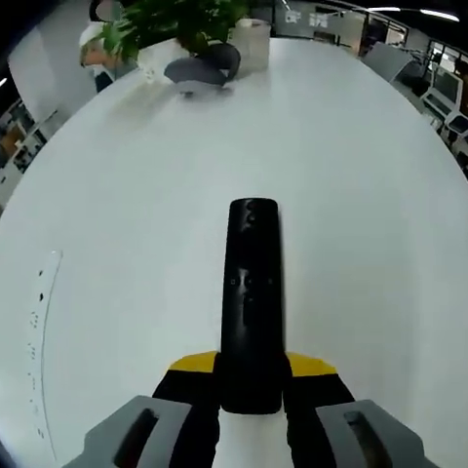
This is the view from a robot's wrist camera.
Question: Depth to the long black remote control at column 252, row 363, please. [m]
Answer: 0.103 metres, roughly.

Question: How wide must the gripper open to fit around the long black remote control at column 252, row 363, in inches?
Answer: Approximately 1.4 inches.

